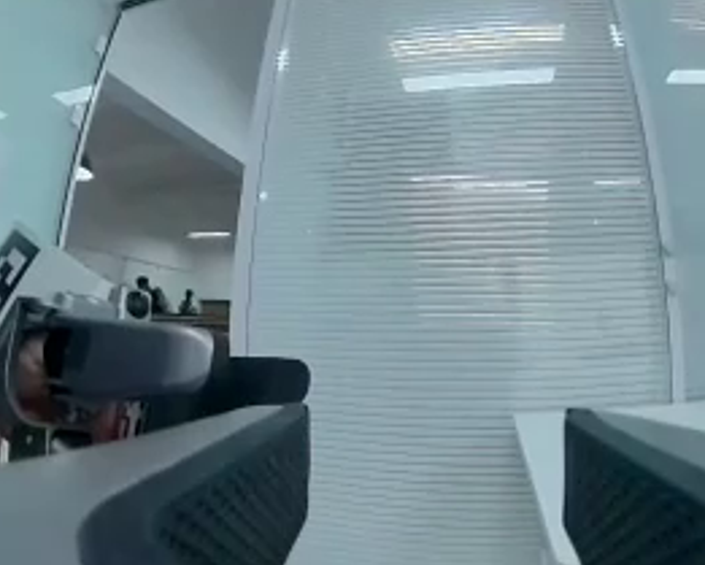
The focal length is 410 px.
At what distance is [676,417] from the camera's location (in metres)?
0.664

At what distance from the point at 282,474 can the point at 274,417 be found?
0.044ft

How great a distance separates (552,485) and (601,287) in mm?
559

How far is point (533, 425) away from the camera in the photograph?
2.503ft

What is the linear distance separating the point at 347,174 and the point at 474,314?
1.662 feet

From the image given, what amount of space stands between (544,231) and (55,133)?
178.9cm

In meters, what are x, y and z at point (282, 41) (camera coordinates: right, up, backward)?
(-0.259, 0.785, -1.230)

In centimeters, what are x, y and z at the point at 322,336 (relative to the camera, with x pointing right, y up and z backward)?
(-7.7, -13.8, -106.3)

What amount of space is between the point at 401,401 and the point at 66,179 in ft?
5.093

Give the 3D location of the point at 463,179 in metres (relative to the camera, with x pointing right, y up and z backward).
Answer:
(0.279, 0.261, -0.992)

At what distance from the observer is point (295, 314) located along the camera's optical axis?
1.094m

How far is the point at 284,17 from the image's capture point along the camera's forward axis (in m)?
1.240

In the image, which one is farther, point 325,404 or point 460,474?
point 325,404

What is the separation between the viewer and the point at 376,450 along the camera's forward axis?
0.985 metres

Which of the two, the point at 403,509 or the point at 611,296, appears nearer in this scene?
the point at 611,296

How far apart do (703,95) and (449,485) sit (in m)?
1.221

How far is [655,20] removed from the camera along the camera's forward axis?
0.833m

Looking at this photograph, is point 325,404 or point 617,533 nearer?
point 617,533

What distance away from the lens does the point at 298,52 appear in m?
1.211

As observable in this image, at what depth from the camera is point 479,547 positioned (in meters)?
0.880

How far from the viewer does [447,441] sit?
3.060 feet

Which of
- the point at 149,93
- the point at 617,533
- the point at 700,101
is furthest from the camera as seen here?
the point at 149,93

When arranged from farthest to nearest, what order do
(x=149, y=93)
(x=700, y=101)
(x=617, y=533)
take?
(x=149, y=93)
(x=700, y=101)
(x=617, y=533)
